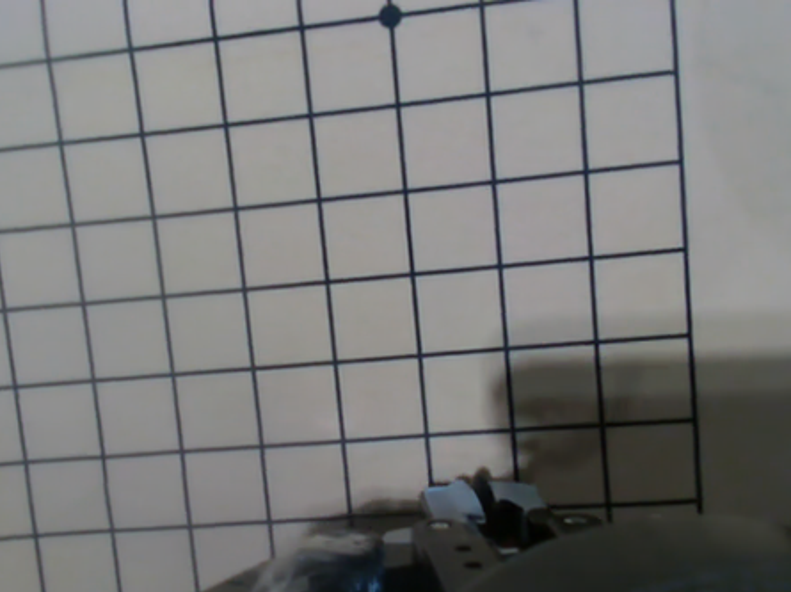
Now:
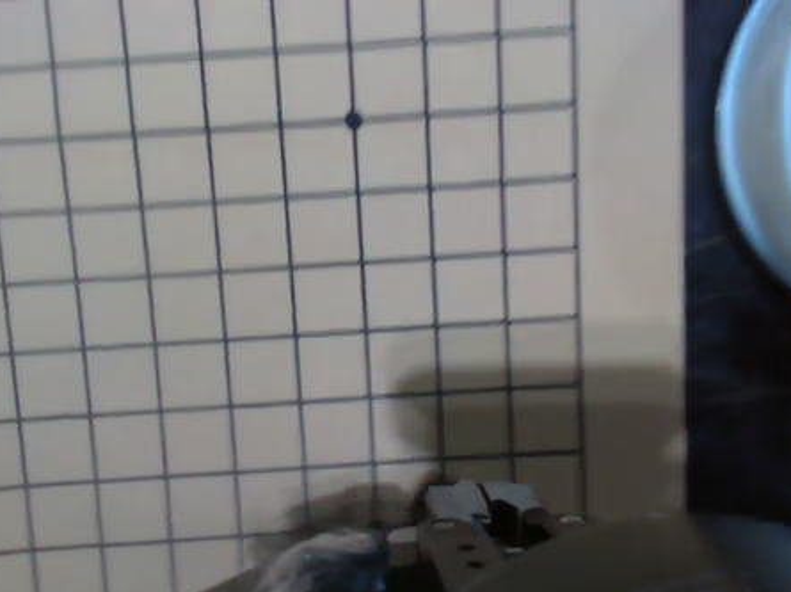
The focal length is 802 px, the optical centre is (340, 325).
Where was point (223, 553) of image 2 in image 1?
[249, 547]
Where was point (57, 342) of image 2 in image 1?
[54, 298]
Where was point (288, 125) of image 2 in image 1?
[315, 26]
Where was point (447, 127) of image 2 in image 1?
[514, 19]
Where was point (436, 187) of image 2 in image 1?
[501, 97]
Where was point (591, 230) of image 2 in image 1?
[704, 145]
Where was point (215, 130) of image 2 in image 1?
[228, 37]
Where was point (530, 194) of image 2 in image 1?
[623, 101]
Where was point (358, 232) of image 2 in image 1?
[403, 157]
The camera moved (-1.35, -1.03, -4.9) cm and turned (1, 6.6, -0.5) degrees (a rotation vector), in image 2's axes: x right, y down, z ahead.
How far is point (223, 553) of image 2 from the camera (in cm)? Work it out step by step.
In image 1: (249, 547)
Lens distortion: small
With the camera's turn undone = (249, 547) rotated by (-1, -6.6, 0.5) degrees = (151, 566)
Parallax in x = 151 - 223 = -72 px
Pixels from centre = 151 - 340 = -189 px
Depth = (focal length * move right - pixels from centre * move ahead) / parallax = (802 * (-1.35) - (-189) * (-4.9)) / (-72) = (-1082.7 - 926.1) / (-72) = -2008.8 / (-72) = 27.9 cm
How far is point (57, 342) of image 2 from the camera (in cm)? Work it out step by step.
In image 1: (54, 298)
Lens distortion: small
With the camera's turn undone = (54, 298) rotated by (-1, -6.6, 0.5) degrees = (-55, 308)
Parallax in x = -55 - 57 = -112 px
Pixels from centre = -55 - 340 = -395 px
Depth = (focal length * move right - pixels from centre * move ahead) / parallax = (802 * (-1.35) - (-395) * (-4.9)) / (-112) = (-1082.7 - 1935.5) / (-112) = -3018.2 / (-112) = 26.9 cm
